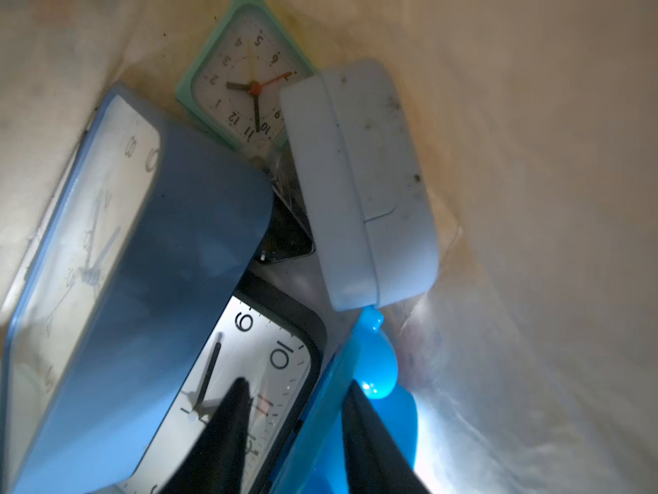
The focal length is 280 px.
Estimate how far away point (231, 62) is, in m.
0.178
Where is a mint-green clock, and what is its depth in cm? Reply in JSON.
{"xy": [251, 59], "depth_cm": 17.8}
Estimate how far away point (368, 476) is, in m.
0.064
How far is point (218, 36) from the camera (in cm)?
17.6
